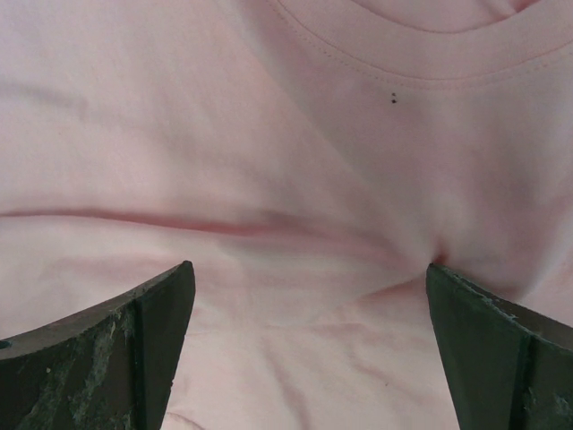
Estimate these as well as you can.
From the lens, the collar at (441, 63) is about 12.8 cm away.
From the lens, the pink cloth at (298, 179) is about 16.2 cm away.
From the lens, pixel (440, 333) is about 12.9 cm away.
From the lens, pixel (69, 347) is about 7.7 cm away.
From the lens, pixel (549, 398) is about 6.7 cm away.
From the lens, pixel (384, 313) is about 16.4 cm away.
